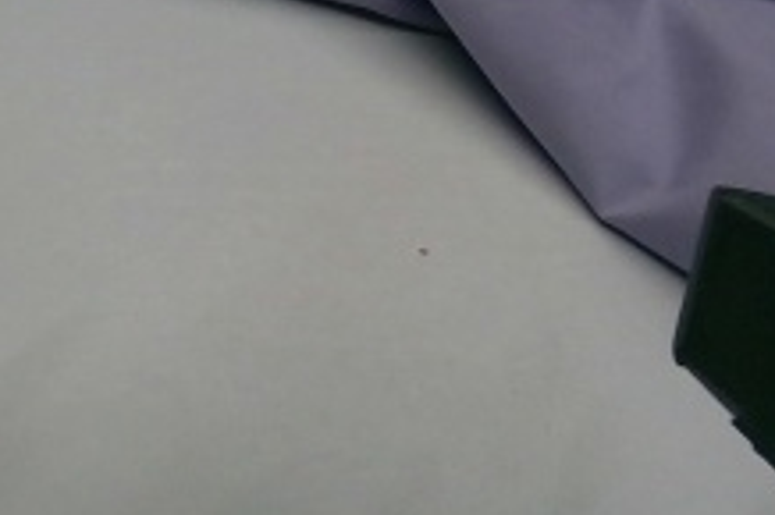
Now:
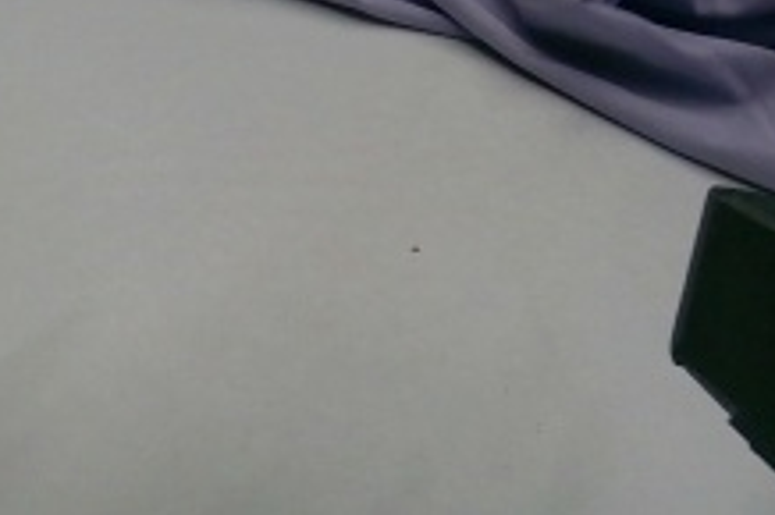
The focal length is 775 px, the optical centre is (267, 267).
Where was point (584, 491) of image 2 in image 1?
[591, 494]
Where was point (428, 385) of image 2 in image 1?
[433, 387]
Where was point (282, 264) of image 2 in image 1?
[287, 266]
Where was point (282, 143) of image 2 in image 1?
[287, 146]
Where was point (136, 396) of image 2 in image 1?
[140, 397]
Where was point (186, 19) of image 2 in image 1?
[192, 23]
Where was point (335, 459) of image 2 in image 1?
[339, 461]
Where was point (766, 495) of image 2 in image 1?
out of view
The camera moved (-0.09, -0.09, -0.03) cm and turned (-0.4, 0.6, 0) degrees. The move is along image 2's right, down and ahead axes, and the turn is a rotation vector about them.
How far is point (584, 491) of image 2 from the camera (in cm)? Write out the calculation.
Match in image 1: (591, 494)
Lens distortion: small
With the camera's turn undone = (591, 494) rotated by (0.4, -0.6, 0) degrees = (581, 487)
Disparity in y = 487 - 491 = -4 px, too small to triangulate
Depth ≈ 13.4 cm
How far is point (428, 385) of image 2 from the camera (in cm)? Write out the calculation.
Match in image 1: (433, 387)
Lens distortion: small
With the camera's turn undone = (433, 387) rotated by (0.4, -0.6, 0) degrees = (424, 381)
Disparity in x = 424 - 428 = -4 px, too small to triangulate
Depth ≈ 14.9 cm
